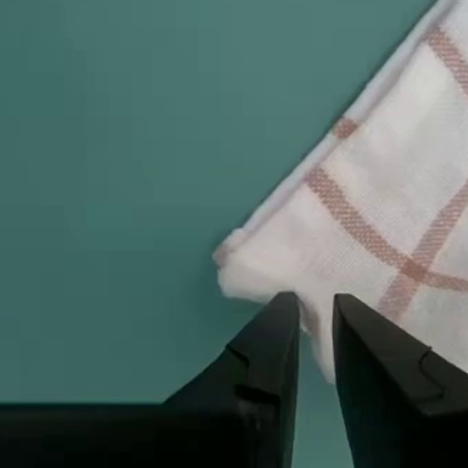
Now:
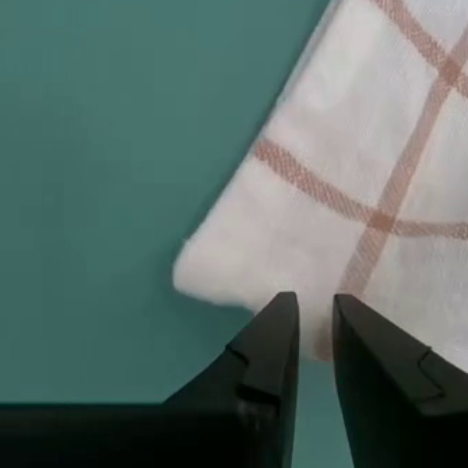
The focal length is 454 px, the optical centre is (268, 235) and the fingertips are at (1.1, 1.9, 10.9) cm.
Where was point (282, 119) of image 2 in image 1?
[340, 155]
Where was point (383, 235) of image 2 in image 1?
[414, 283]
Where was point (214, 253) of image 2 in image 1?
[253, 269]
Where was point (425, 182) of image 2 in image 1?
[463, 239]
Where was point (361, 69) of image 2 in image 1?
[423, 120]
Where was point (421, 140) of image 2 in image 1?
[466, 199]
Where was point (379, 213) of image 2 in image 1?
[413, 261]
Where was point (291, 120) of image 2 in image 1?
[348, 158]
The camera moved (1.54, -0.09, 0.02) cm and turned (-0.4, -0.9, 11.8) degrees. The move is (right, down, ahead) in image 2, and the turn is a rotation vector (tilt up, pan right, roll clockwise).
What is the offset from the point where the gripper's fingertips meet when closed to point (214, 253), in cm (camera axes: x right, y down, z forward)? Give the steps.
Same point in image 1: (253, 269)
Lens distortion: small
Without the rotation = (253, 269) rotated by (0.4, 0.9, -11.8) degrees = (267, 267)
Parallax in x = 267 - 214 = 53 px
Pixels from centre = 267 - 268 = -1 px
Depth = (focal length * move right - pixels from centre * move ahead) / parallax = (454 * 1.54 - (-1) * 0.02) / 53 = (699.16 - (-0.02)) / 53 = 699.18 / 53 = 13.2 cm
Right of the camera = (x - centre x) * depth / focal length = (214 - 268) * 13.2 / 454 = -1.6 cm
Down from the camera = (y - centre y) * depth / focal length = (253 - 235) * 13.2 / 454 = 0.5 cm
From the fingertips = (right, down, depth) - fingertips = (-1.6, 0.5, 13.2) - (1.1, 1.9, 10.9) = (-2.7, -1.4, 2.3) cm
If I closed now, would that point be between the fingertips? no
